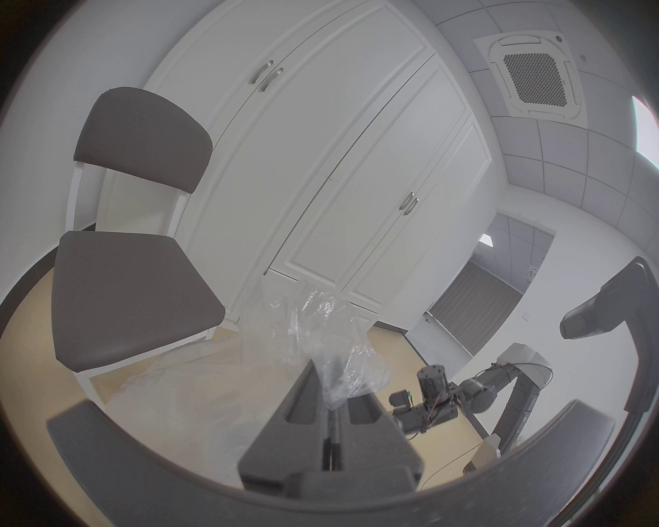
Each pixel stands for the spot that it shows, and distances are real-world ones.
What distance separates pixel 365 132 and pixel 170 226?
77.8cm

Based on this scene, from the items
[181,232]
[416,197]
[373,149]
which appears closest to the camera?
[181,232]

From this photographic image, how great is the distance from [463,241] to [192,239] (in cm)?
273.7

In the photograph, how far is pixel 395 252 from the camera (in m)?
0.925

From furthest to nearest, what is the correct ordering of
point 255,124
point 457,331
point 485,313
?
1. point 457,331
2. point 485,313
3. point 255,124

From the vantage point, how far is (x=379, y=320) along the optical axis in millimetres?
2127

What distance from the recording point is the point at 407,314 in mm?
2323

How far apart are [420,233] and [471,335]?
611.7cm

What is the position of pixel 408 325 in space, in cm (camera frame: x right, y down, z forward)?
(120.1, 93.5, 248.4)

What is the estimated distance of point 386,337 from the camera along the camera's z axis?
2076 millimetres

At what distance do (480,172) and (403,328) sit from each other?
224.1cm

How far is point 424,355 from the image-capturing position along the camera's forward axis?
228.1cm

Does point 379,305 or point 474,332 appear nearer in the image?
point 379,305

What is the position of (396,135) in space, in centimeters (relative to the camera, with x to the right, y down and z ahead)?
(28.5, -54.2, 62.2)

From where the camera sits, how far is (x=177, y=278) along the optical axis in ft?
1.206

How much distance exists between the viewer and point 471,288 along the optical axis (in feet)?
17.248

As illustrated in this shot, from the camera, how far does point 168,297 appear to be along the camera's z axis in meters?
0.306

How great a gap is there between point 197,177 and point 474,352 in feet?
23.110

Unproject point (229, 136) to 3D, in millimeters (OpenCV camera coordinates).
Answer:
(-328, -421, 462)

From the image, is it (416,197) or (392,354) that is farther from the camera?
(392,354)

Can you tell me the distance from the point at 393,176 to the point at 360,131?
0.241 metres

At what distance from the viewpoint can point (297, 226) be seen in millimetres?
694

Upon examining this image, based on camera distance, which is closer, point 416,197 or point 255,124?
point 255,124
